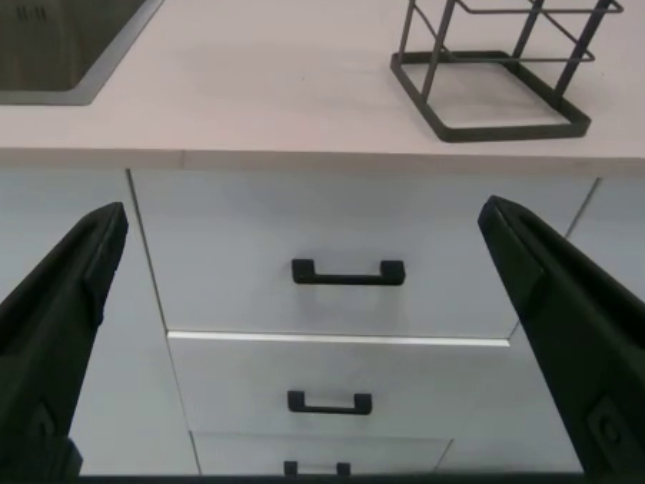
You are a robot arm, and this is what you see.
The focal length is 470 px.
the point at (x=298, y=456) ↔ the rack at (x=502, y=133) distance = 54.4 centimeters
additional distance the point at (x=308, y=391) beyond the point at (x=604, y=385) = 47.8 centimeters
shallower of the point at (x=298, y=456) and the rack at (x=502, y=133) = the rack at (x=502, y=133)
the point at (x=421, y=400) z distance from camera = 58.7 centimeters
